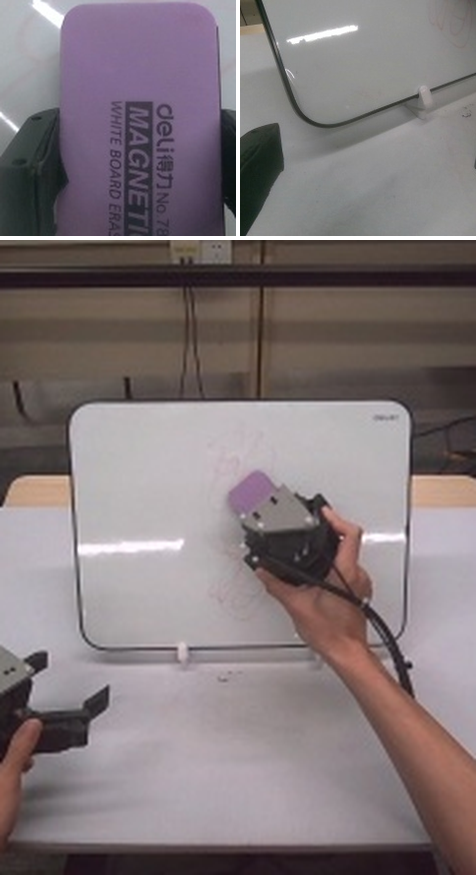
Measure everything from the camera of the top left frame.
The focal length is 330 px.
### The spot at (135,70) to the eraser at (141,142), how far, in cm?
1.9 cm

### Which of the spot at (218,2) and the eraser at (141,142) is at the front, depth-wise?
That would be the eraser at (141,142).

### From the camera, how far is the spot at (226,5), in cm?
Around 13.1 cm.

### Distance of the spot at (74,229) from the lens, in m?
Approximately 0.085 m.

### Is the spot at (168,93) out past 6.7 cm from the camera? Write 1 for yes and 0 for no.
1

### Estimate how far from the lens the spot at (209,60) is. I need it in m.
Estimated at 0.087 m.

